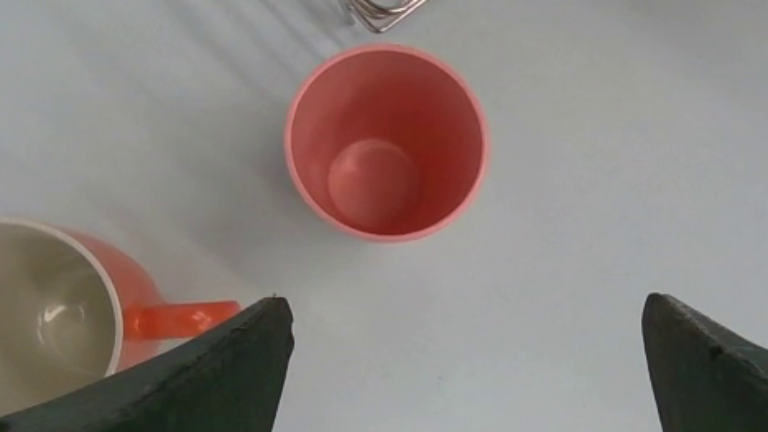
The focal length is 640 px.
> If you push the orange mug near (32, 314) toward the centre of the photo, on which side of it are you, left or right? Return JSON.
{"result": "left"}
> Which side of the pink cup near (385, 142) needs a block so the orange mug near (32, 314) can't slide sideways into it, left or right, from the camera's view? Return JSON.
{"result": "left"}
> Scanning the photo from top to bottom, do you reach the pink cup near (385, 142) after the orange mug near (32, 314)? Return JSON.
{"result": "no"}
